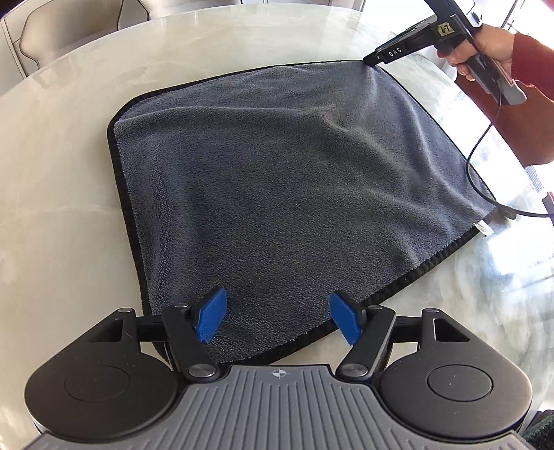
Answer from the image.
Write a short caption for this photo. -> A dark grey cloth lies spread on a shiny table between a gripper with blue fingertips and a hand-held device.
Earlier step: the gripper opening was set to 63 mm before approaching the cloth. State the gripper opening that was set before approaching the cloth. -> 63 mm
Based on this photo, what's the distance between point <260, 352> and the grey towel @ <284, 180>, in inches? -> approx 4.4 in
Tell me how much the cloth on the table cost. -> The photo doesn't show what the cloth cost, so I can't tell.
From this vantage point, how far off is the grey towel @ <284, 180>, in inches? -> 6.9 in, roughly.
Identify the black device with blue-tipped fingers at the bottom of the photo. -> A robot gripper
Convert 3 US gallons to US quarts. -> 3 US gallons is equal to 12 US quarts.
